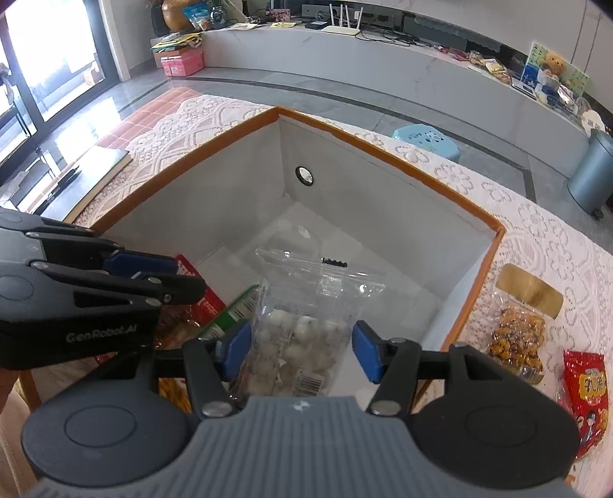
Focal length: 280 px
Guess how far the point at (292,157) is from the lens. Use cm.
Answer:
26.3
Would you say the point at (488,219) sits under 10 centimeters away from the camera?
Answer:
nope
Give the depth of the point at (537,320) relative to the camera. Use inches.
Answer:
8.3
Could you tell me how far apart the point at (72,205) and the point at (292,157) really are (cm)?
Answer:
33.0
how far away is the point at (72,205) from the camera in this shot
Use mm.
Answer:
316
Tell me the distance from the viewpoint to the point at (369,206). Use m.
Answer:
0.240
